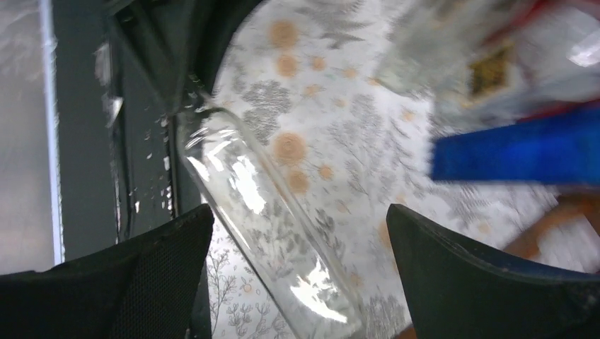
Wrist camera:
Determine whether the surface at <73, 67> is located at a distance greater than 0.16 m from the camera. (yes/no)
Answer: yes
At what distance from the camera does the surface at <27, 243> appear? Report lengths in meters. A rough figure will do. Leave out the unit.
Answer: 0.34
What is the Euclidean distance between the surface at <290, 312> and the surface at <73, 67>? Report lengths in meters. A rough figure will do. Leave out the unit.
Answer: 0.38
